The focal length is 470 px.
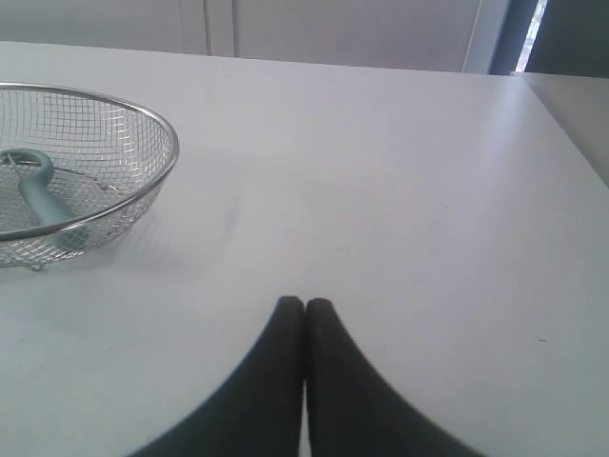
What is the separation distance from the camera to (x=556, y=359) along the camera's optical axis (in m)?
0.295

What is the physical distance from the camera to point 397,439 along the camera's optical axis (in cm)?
6.2

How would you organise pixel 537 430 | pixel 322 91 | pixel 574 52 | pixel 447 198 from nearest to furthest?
1. pixel 537 430
2. pixel 447 198
3. pixel 322 91
4. pixel 574 52

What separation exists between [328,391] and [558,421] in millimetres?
246

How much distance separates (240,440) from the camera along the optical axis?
0.063 m

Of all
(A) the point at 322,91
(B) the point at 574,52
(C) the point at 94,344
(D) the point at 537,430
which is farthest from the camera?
(B) the point at 574,52

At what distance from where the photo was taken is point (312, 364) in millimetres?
92

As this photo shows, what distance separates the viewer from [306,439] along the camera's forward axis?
0.103m

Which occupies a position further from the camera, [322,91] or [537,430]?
[322,91]

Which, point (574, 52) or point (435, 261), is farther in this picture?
point (574, 52)

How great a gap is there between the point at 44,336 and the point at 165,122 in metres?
0.189

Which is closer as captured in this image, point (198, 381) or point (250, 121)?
point (198, 381)

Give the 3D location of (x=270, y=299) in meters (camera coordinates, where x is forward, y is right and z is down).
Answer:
(0.328, -0.023, 0.064)

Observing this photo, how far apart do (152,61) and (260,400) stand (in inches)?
27.94

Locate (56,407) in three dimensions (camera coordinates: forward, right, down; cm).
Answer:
(26.1, -13.6, 11.1)

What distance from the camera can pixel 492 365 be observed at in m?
0.290

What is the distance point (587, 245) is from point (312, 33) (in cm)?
70.1

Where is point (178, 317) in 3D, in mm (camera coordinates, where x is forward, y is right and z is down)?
(314, -83, 73)

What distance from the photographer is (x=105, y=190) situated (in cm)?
42.5

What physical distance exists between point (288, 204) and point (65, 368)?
0.213 meters

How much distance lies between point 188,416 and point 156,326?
7.1 centimetres

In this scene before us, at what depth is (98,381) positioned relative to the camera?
10.83 inches

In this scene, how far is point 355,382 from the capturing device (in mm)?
78
